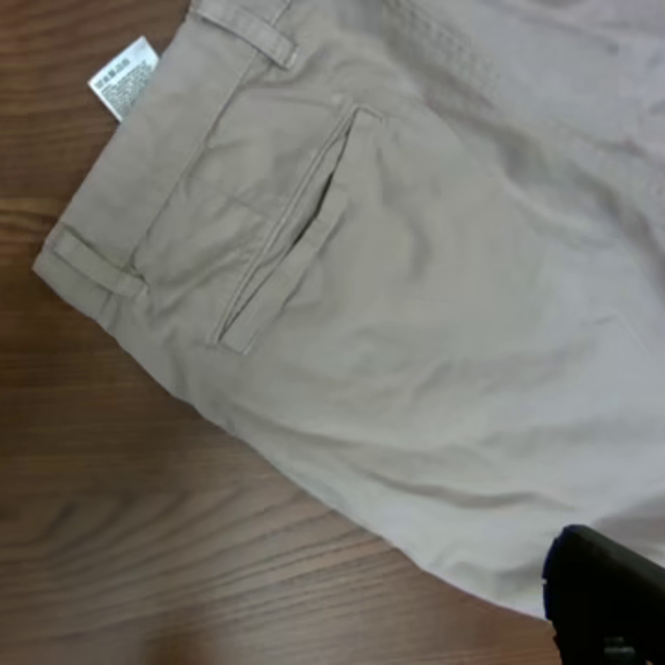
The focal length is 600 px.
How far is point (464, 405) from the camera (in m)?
0.353
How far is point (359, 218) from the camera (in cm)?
32.8
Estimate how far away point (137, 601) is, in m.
0.343
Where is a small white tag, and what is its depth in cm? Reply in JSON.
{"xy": [119, 84], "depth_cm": 30.2}
